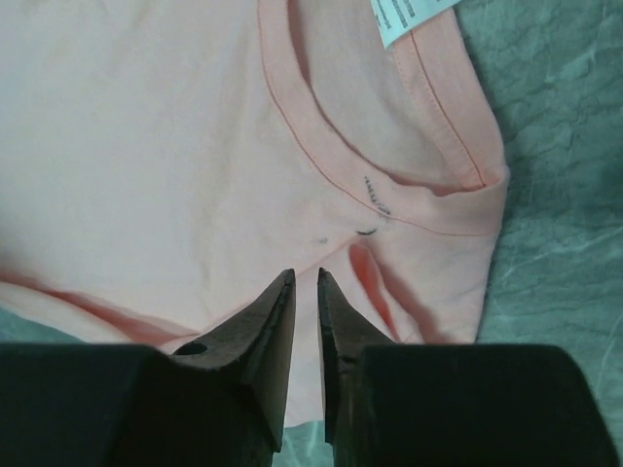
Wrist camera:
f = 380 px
**Sideways distance, fingertips to the pink cloth at 198,148?
[A] left: 76 mm
[B] right: 76 mm**
[A]

**What's the approach-axis offset to the pink cloth at 198,148 from the fingertips?
[A] 183 mm
[B] 123 mm**
[B]

